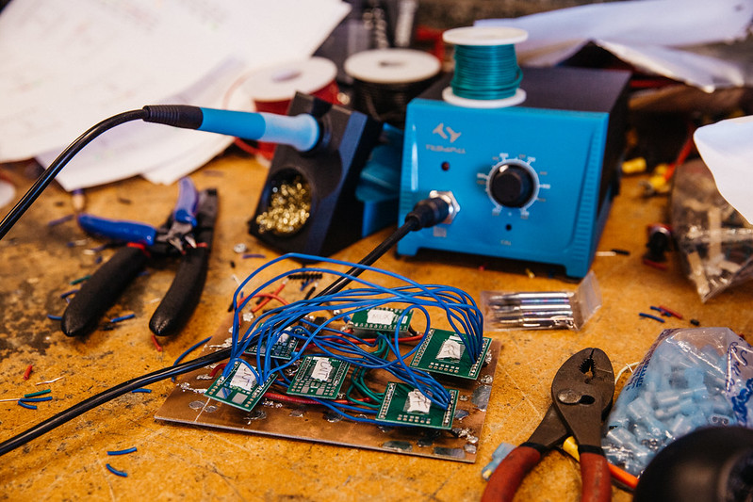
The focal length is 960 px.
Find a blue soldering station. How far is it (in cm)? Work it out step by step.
Pixel: (515, 156)
Edge pixels: (403, 158), (620, 156)
Size in the image = sqrt((620 - 403)^2 + (158 - 156)^2) = 217 px
Actual size ≈ 13.2 cm
Depth = focal length * actual size / size in the image = 960 * 13.2 / 217 = 58.4 cm
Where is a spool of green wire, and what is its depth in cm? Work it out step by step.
Pixel: (485, 67)
Edge pixels: (484, 107), (485, 26)
Size in the image = sqrt((485 - 484)^2 + (107 - 26)^2) = 81 px
Actual size ≈ 4.9 cm
Depth = focal length * actual size / size in the image = 960 * 4.9 / 81 = 58.1 cm
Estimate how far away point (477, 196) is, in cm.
59.2
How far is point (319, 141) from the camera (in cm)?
61.5
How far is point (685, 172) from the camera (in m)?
0.662
